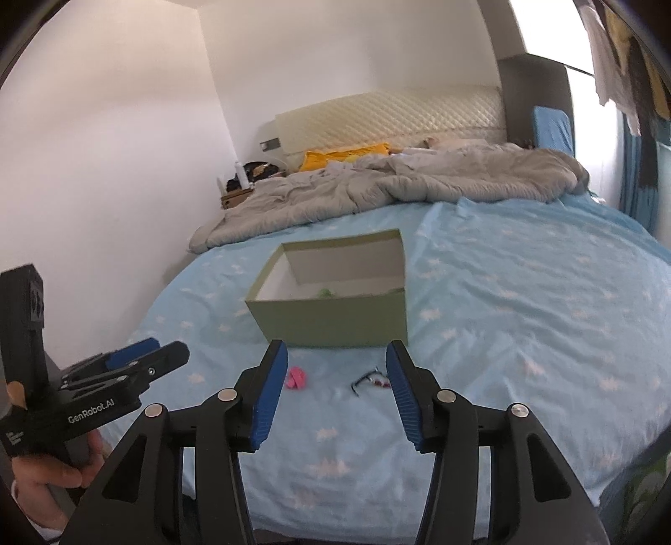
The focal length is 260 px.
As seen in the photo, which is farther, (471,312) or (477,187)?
(477,187)

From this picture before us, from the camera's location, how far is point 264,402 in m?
0.08

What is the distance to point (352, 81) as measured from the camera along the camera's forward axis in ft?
4.78

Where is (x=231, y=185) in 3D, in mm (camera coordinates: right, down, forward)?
(-778, -727, 1784)

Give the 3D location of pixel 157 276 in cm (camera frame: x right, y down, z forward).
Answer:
(-94.6, -1.7, 116.5)

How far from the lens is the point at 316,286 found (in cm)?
54.7

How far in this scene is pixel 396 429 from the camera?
261 millimetres

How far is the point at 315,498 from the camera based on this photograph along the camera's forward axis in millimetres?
208

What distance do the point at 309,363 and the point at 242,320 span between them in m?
0.20

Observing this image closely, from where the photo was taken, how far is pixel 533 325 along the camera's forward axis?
12.35 inches

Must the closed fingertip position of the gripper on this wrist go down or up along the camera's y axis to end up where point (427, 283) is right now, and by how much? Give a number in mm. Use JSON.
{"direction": "up", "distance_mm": 30}

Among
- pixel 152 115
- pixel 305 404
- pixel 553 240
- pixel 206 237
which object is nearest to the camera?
pixel 305 404

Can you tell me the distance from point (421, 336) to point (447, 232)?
1.158 feet

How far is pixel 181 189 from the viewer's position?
134.2cm

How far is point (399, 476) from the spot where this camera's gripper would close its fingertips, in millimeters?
203

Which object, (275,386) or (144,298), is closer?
(275,386)

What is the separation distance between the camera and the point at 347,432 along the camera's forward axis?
27.1cm

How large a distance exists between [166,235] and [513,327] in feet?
5.13

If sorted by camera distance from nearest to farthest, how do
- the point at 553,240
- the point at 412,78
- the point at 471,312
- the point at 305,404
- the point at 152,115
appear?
the point at 305,404 < the point at 471,312 < the point at 553,240 < the point at 152,115 < the point at 412,78

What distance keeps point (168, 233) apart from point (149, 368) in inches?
56.45

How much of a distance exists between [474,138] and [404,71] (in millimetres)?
697

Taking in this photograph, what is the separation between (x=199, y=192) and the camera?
150.6 cm

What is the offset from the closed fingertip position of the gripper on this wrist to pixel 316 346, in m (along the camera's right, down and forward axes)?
(-0.027, 0.069, 0.272)

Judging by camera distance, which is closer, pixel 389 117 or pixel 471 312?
pixel 471 312

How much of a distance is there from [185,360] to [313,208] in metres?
0.73

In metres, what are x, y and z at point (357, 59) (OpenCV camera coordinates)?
(0.177, -1.584, 1.344)

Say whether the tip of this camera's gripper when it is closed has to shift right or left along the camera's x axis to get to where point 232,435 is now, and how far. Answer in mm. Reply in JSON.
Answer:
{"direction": "left", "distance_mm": 29}
